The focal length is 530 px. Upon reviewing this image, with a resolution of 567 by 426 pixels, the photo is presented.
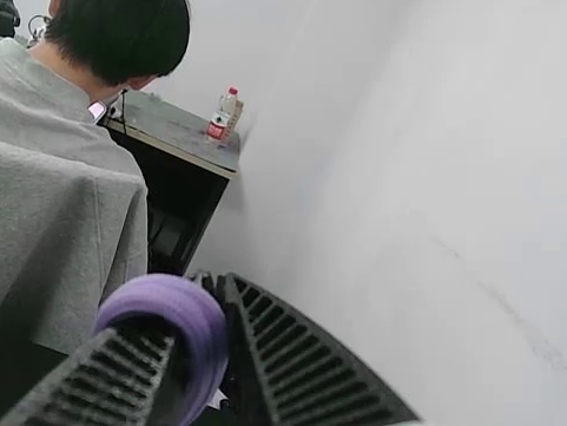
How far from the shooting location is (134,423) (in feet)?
0.28

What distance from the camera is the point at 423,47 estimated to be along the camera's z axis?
4.676 ft

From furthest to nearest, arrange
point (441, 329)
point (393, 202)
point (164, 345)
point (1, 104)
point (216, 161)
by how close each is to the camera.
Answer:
1. point (216, 161)
2. point (393, 202)
3. point (441, 329)
4. point (1, 104)
5. point (164, 345)

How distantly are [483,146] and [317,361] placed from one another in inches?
37.91

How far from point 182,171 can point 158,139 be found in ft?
0.93

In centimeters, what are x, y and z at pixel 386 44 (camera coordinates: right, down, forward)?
(33.3, -54.8, 174.0)

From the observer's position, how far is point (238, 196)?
201.0cm

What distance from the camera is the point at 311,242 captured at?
5.448ft

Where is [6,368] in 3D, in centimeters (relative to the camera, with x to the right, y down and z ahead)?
(-28.6, 16.1, 54.6)

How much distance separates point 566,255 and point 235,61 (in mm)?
1742

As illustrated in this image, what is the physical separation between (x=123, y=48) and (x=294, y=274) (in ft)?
3.59

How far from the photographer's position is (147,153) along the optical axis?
187.0 cm

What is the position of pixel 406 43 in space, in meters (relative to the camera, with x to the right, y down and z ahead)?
(0.357, -0.496, 1.568)

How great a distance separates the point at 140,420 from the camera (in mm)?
88

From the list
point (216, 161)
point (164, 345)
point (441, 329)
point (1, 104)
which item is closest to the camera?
point (164, 345)

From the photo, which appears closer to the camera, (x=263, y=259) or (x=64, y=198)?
(x=64, y=198)

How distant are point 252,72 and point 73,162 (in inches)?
65.56

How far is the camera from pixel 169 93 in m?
2.26

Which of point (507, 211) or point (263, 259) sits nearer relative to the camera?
point (507, 211)

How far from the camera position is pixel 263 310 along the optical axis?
121 millimetres

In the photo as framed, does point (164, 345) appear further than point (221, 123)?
No

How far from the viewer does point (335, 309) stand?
1.29m

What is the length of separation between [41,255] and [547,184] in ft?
2.31
